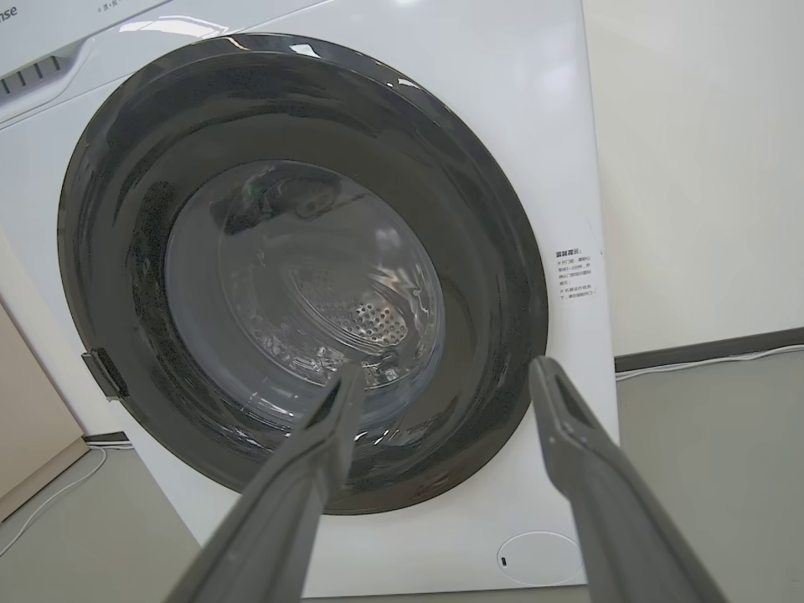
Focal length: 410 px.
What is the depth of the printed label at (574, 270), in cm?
38.5
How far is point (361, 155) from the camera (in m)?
0.35
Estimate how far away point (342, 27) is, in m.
0.33
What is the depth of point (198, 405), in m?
0.50
